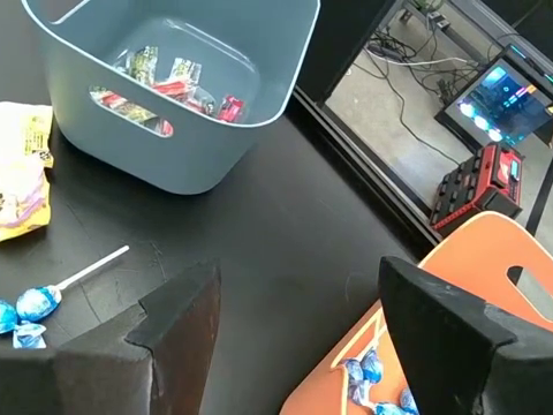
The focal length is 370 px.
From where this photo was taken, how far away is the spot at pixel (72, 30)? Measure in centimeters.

29.6 cm

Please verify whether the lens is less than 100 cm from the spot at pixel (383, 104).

nope

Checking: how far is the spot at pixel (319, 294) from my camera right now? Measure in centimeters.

34.5 cm

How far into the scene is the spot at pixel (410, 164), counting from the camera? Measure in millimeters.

2037 mm

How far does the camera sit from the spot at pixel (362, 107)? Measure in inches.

84.2 in

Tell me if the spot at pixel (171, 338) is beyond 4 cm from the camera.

yep

